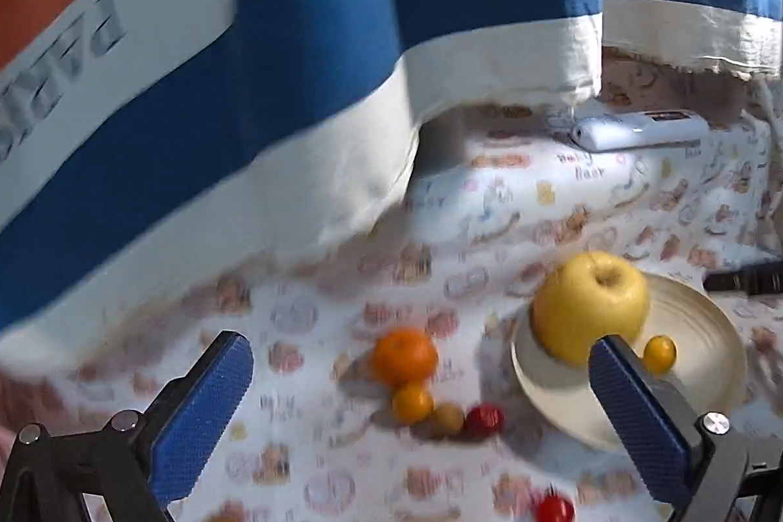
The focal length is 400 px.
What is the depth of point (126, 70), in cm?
15.4
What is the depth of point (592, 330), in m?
0.246
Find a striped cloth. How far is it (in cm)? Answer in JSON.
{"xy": [185, 17], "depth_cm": 15.1}
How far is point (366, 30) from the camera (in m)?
0.143
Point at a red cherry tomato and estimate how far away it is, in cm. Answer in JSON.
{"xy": [555, 512], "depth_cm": 17.1}
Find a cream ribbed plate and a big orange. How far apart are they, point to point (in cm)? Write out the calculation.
Cream ribbed plate: at (711, 368), depth ≈ 24.2 cm
Big orange: at (403, 356), depth ≈ 27.9 cm
Gap in the image plane ≈ 24.8 cm
Depth gap = 27.9 − 24.2 = 3.7 cm
Distance = √(gap in the image plane² + depth gap²) = √(24.8² + 3.7²) = 25.1 cm
